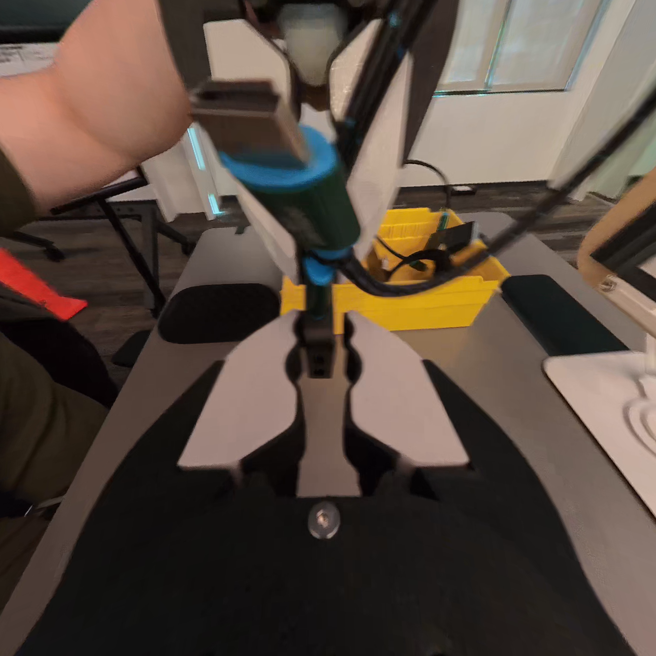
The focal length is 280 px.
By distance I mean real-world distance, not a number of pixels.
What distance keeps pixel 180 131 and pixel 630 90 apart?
3.458 meters

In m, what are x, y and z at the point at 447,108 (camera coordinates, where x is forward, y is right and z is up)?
(2.350, 1.023, 1.872)

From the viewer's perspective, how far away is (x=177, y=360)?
1.282 ft

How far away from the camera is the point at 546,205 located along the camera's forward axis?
13.2 cm

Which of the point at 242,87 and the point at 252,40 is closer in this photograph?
the point at 242,87

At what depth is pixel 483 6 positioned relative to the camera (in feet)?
6.563

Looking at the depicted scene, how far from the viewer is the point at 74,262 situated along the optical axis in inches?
77.19

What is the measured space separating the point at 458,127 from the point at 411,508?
3.221 m

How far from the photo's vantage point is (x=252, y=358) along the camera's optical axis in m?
0.096

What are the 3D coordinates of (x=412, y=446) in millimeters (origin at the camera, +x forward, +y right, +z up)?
(67, 21, -29)

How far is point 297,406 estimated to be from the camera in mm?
78

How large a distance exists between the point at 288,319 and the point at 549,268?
610 mm

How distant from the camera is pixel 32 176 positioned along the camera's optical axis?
0.255 metres

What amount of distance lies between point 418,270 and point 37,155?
514 millimetres

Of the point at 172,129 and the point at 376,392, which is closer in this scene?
the point at 376,392

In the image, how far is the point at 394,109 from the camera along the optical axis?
9.7 centimetres

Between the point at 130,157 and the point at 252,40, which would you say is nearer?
the point at 252,40

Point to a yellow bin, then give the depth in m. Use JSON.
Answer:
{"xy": [408, 309], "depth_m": 0.379}

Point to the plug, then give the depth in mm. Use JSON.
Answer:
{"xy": [312, 209], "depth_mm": 47}

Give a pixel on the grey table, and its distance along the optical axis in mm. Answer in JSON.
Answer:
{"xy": [461, 372], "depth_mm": 364}
